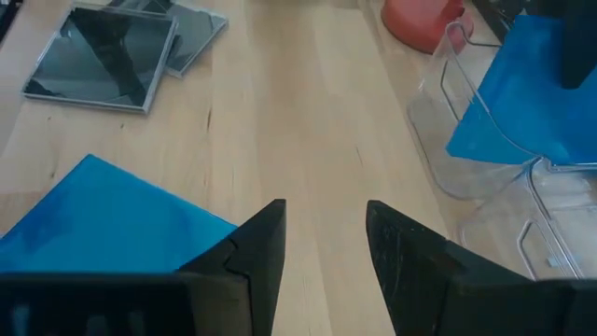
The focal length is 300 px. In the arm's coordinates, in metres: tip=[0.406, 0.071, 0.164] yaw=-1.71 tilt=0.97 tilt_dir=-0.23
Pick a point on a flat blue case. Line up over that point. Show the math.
Flat blue case: at (103, 219)
Spot straight below the gripper: (282, 306)
Gap right in the image ≈ -0.158 m
Gap up in the image ≈ 0.062 m
Image right, in the arm's axes = (cos(yaw), sin(yaw)) = (cos(-1.71), sin(-1.71)) = (-0.139, -0.990)
Image up, in the arm's axes = (-sin(yaw), cos(yaw)) = (0.990, -0.139)
Move = gap right · image right + gap up · image up = -0.158 · (-0.139, -0.990) + 0.062 · (0.990, -0.139) = (0.083, 0.148) m
Goal = tip + move = (0.406, 0.071) + (0.083, 0.148) = (0.489, 0.219) m
Distance to move = √(0.083² + 0.148²) = 0.170 m
Lined up before the move (within 0.02 m)? 0.170 ≥ 0.02, so no
